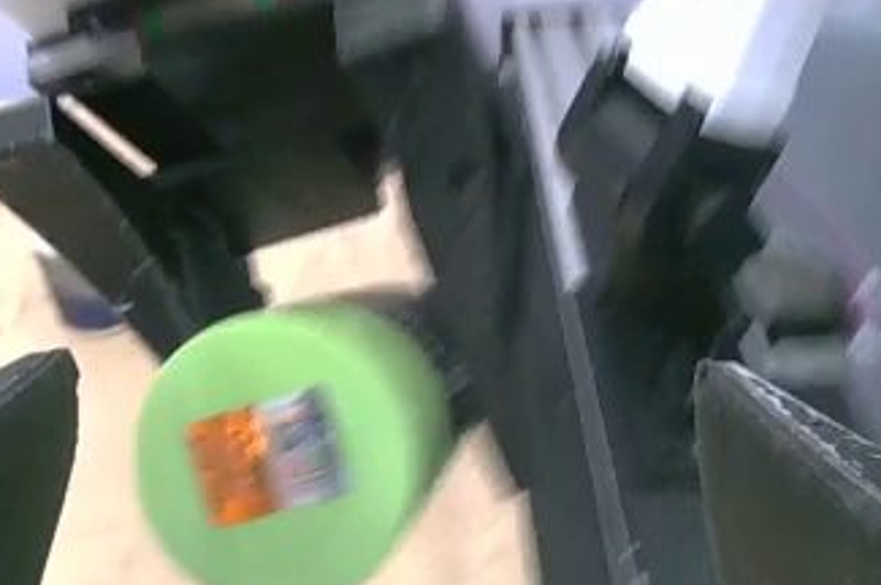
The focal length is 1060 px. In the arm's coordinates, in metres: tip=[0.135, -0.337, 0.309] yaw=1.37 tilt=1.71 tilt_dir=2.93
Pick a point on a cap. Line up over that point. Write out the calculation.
Cap: at (294, 453)
Going straight down, the gripper lands at: (403, 524)
Gap right in the image: about -0.017 m
Gap up in the image: about 0.011 m
Image right, in the arm's axes = (cos(yaw), sin(yaw)) = (cos(1.37), sin(1.37)) = (0.199, 0.980)
Image up, in the arm's axes = (-sin(yaw), cos(yaw)) = (-0.980, 0.199)
Move = gap right * image right + gap up * image up = -0.017 * (0.199, 0.980) + 0.011 * (-0.980, 0.199) = (-0.014, -0.014) m
Goal = tip + move = (0.135, -0.337) + (-0.014, -0.014) = (0.121, -0.351) m
Distance to move = sqrt((-0.014)^2 + (-0.014)^2) = 0.01980 m
Lined up before the move (within 0.02 m)? 0.01980 < 0.02, so yes
